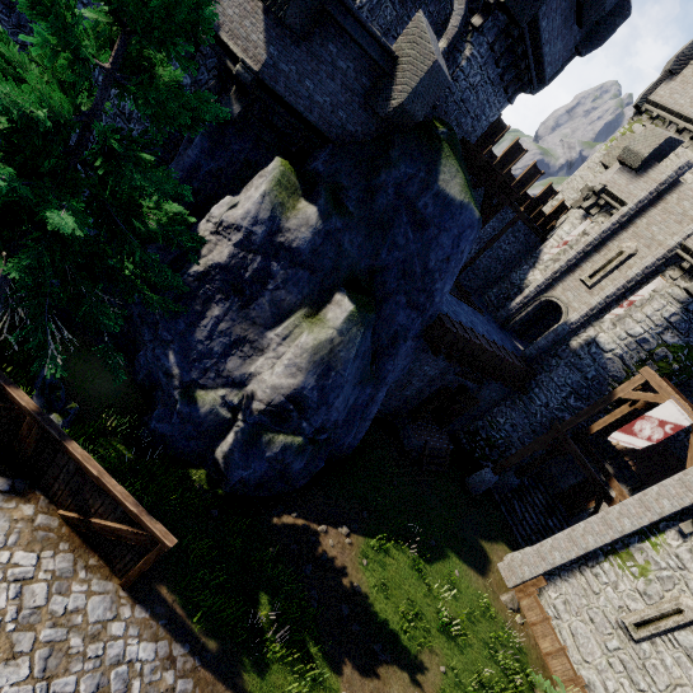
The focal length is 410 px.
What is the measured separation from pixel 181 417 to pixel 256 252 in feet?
16.1

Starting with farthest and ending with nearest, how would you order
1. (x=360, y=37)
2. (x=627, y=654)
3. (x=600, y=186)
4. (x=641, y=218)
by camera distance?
(x=600, y=186) → (x=641, y=218) → (x=627, y=654) → (x=360, y=37)

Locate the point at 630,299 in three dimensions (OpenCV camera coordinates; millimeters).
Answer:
(13283, -2214, 18931)

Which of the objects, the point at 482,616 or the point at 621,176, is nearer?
the point at 482,616

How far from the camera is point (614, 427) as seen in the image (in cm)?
2088

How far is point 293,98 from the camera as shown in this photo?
34.8 feet

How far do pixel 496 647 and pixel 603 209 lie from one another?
20.8m

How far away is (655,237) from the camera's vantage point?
750 inches

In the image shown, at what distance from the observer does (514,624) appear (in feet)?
52.6

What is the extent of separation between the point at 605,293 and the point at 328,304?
15250 millimetres

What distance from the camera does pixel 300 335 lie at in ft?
37.3

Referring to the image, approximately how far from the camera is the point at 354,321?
452 inches

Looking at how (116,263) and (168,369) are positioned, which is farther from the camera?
(168,369)

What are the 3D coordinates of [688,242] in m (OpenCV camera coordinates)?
(15.00, -4.58, 17.68)

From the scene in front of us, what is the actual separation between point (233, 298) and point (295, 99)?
544 cm

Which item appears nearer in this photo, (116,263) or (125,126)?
(116,263)

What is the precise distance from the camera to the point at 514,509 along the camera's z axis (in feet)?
71.6

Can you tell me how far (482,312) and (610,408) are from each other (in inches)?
309

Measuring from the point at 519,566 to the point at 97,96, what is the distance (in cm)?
2057

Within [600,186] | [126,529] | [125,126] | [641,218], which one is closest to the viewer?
[126,529]

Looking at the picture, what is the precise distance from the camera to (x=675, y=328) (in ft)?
59.6

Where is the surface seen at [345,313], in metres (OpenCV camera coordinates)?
(-0.04, -0.93, 11.35)

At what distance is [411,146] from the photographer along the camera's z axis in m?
12.0
